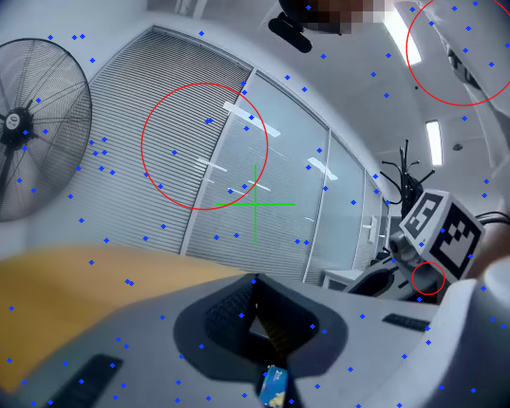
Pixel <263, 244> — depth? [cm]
103.4 cm, roughly.

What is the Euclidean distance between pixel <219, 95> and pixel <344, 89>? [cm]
That's roughly 209.3 cm.

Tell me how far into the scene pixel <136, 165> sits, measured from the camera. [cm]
Estimated at 65.6 cm.

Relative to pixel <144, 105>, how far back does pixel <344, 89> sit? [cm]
Looks like 102.7 cm.

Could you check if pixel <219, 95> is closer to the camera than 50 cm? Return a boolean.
false

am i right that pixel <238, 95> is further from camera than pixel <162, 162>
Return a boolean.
true

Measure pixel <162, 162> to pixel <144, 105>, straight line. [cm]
Looks like 41.7 cm.

